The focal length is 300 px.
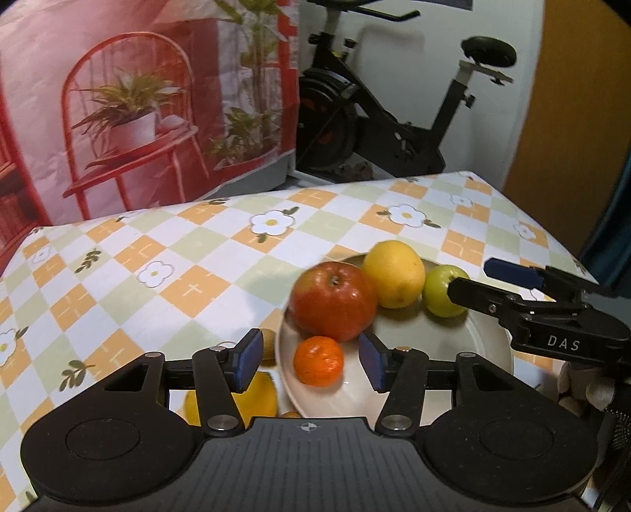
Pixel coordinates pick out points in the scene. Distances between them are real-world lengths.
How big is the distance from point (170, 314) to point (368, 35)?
1455 mm

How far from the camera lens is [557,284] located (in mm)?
179

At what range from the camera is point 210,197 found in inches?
38.65

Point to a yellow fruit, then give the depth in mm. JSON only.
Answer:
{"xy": [256, 398], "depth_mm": 163}

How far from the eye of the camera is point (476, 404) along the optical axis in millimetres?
60

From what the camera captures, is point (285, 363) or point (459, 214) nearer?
point (285, 363)

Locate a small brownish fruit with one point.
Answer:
(269,347)

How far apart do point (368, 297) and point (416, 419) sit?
15.3cm

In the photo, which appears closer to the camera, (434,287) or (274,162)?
(434,287)

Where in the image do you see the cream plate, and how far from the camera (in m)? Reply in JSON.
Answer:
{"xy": [489, 347], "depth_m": 0.213}

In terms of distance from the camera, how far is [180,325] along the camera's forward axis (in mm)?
247

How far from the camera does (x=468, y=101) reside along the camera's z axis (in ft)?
2.673

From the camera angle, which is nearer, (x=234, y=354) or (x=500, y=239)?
(x=234, y=354)

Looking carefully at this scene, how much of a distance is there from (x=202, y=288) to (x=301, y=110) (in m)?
1.175

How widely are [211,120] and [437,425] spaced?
98.9cm

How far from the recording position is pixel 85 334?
22.9 centimetres

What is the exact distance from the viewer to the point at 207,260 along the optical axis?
0.311 metres

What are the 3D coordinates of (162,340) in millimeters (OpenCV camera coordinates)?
(-131, 66, 234)

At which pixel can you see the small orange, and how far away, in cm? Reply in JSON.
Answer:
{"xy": [318, 360], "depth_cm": 19.4}

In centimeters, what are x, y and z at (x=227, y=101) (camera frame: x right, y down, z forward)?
(-27.0, -54.7, 84.3)

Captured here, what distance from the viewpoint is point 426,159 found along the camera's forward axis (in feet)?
3.404
